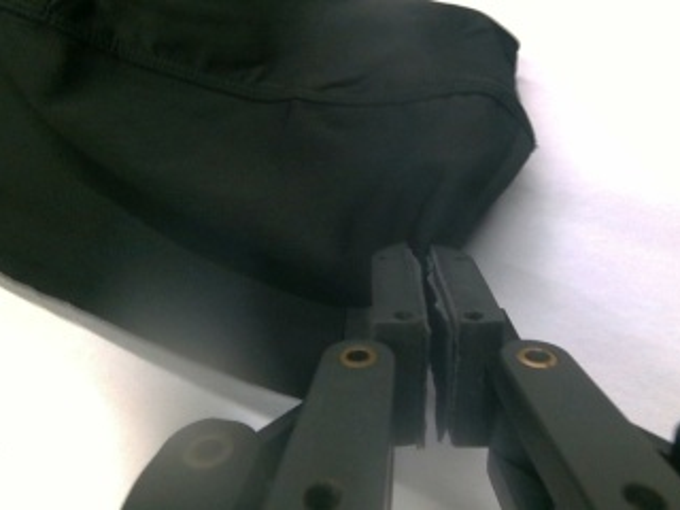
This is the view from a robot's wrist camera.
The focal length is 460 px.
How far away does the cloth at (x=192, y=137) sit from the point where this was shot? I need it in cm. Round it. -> around 18 cm
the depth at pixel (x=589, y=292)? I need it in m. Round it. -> around 0.13 m
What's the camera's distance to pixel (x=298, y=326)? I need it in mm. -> around 129 mm
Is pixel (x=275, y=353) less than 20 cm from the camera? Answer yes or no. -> yes
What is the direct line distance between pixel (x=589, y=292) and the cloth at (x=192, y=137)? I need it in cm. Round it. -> around 15 cm
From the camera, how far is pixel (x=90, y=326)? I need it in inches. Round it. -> around 6 in
